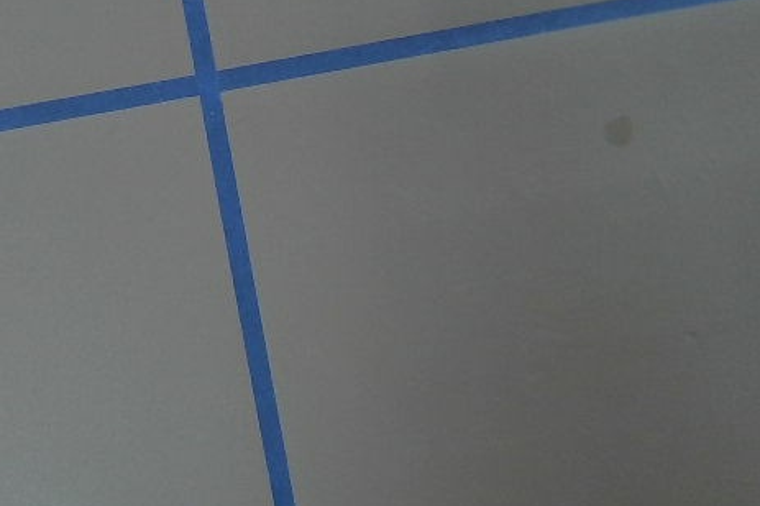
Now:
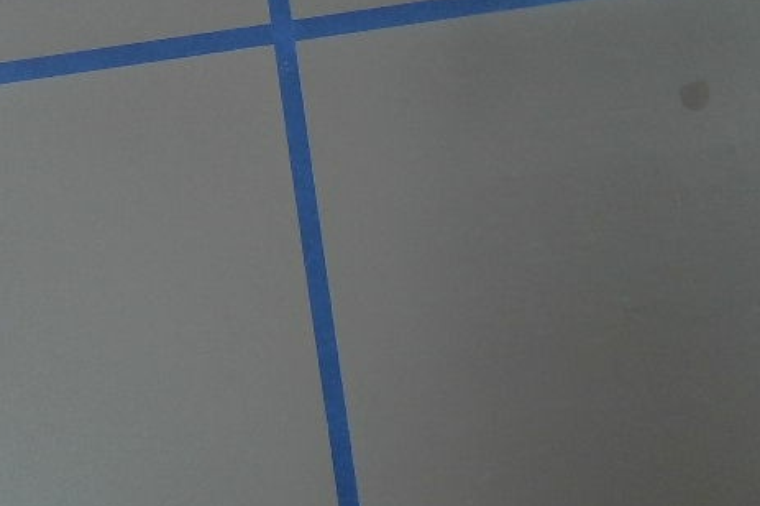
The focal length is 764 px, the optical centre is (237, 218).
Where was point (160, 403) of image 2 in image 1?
[99, 459]
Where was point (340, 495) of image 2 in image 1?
out of view
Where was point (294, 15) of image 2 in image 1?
[218, 66]
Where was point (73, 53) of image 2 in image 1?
out of view
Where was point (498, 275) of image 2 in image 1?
[432, 317]
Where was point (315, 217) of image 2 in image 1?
[248, 267]
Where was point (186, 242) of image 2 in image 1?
[119, 296]
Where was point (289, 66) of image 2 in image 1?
[216, 116]
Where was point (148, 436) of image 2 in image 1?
[89, 492]
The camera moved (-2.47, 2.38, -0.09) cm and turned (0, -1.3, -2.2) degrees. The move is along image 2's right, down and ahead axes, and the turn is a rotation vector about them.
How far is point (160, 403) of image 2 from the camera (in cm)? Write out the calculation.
Match in image 1: (99, 459)
Lens distortion: small
Without the rotation = (99, 459) rotated by (0, 1.3, 2.2) degrees = (108, 453)
Parallax in x = 108 - 160 = -52 px
Pixels from centre = 108 - 237 = -129 px
Depth = (focal length * move right - pixels from centre * move ahead) / parallax = (764 * (-2.47) - (-129) * (-0.09)) / (-52) = (-1887.08 - 11.61) / (-52) = -1898.69 / (-52) = 36.5 cm
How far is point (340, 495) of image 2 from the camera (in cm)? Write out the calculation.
Match in image 1: out of view, so can't triangulate
Estimated depth: about 36.8 cm
